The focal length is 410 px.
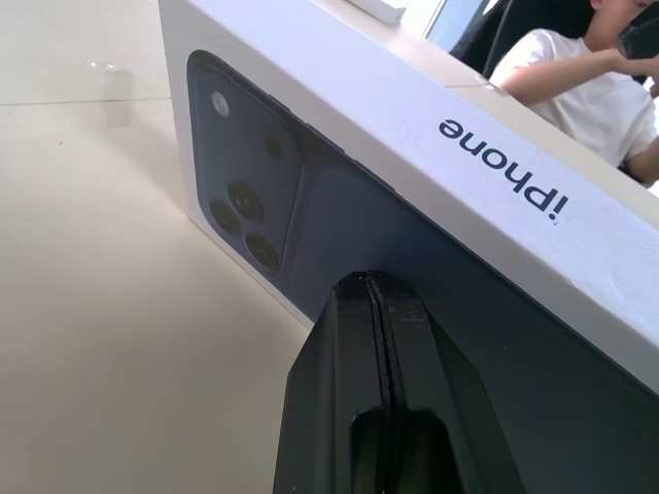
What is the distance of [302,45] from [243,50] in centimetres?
1.3

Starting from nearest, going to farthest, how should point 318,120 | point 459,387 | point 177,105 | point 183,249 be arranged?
point 459,387 < point 318,120 < point 177,105 < point 183,249

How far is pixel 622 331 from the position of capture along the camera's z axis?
0.07 metres

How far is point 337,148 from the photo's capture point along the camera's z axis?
0.09 m

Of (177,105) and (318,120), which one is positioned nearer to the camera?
(318,120)

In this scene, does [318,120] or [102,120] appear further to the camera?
[102,120]

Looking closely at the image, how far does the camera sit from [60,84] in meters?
0.18

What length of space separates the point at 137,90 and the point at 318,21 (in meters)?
0.15

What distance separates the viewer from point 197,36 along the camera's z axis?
96mm

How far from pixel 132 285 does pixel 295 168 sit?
7.1 centimetres

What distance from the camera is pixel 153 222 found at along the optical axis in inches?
5.95

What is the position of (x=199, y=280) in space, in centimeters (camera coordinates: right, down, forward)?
(-4.5, 1.1, 14.4)

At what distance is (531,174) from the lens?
8.2 cm

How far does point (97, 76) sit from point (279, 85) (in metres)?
0.16

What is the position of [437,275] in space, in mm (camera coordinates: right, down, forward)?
(23, 5, 87)

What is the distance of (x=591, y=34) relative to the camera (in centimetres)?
93.2

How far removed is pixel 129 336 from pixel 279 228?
54 millimetres

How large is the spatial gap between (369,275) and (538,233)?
36 mm

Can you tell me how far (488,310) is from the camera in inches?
3.28

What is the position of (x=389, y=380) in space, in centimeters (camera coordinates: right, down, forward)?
(0.9, 2.0, 6.2)

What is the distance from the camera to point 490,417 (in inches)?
2.41

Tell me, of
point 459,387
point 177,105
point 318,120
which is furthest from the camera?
point 177,105

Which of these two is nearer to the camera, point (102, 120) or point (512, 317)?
point (512, 317)
